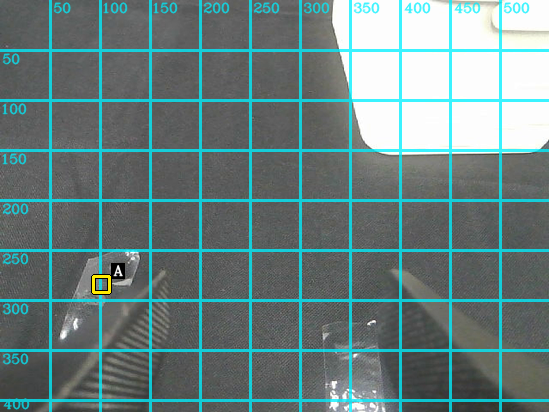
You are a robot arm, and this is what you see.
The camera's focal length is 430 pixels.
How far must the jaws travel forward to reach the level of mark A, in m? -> roughly 0.22 m
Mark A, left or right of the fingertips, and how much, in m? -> 0.14 m left
